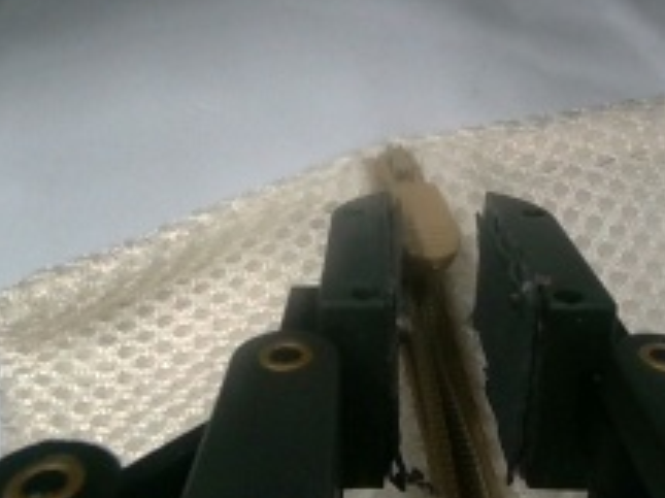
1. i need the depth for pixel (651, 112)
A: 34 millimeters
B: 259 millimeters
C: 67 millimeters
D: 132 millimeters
D
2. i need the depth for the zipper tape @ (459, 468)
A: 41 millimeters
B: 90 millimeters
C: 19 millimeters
B
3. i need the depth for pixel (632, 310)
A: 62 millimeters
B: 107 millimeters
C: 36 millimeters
B
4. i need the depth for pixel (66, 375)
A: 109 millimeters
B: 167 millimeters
A
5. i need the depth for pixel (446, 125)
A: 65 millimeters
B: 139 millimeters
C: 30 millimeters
B
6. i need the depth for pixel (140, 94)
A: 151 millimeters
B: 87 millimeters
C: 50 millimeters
A
